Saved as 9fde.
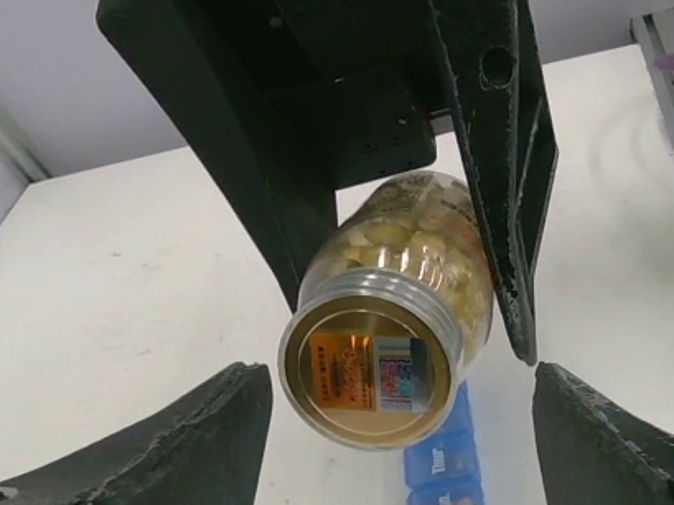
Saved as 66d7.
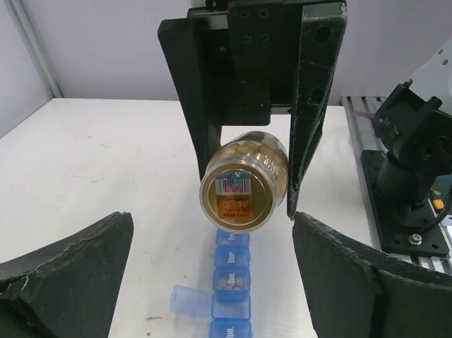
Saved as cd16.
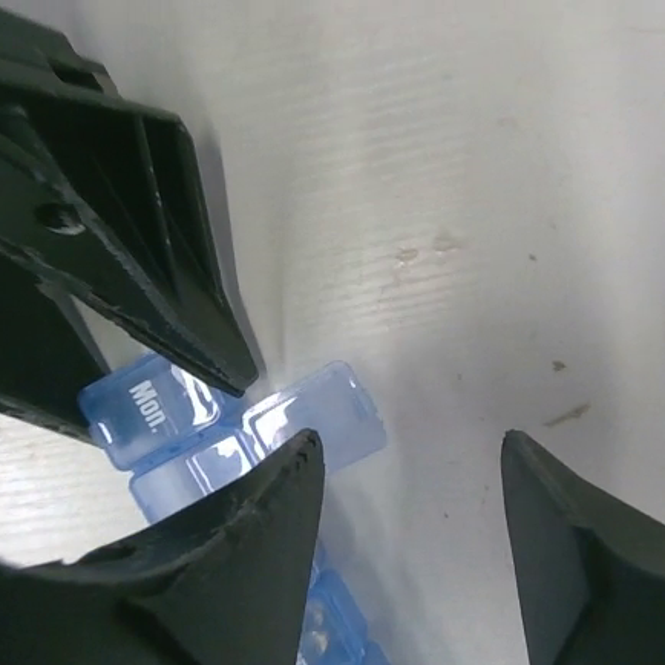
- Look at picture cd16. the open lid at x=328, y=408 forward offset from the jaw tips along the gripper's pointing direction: 1.2 inches
